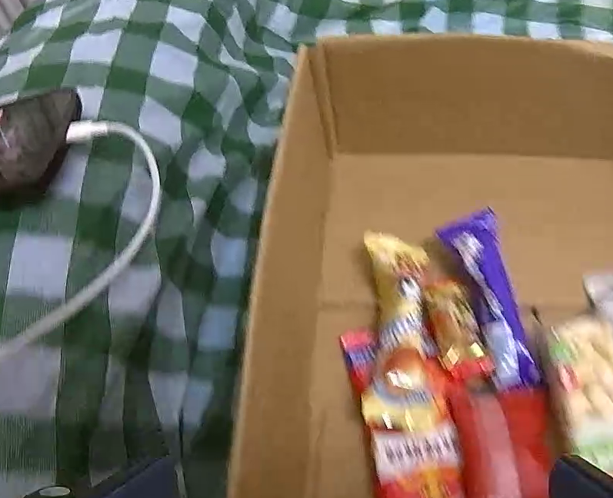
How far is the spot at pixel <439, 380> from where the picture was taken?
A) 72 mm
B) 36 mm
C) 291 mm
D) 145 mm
C
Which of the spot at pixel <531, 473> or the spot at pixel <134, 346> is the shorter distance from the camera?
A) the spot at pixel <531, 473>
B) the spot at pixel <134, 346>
A
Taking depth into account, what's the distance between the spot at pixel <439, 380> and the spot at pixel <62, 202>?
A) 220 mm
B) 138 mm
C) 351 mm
A
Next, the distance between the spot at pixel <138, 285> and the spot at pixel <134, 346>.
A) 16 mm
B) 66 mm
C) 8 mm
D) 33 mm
D
